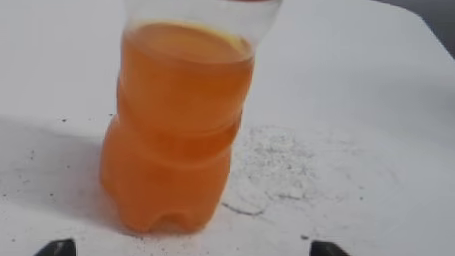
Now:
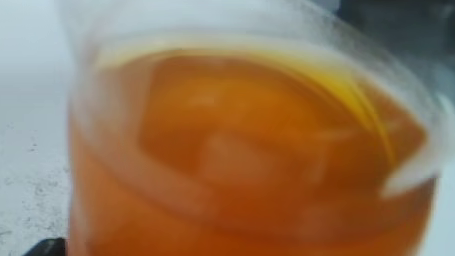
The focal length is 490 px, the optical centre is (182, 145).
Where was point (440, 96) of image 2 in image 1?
out of view
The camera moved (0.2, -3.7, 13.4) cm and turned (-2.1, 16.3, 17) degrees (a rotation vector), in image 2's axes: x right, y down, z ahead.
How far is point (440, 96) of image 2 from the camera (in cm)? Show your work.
Match in image 1: out of view, so can't triangulate
Estimated depth ≈ 29.5 cm
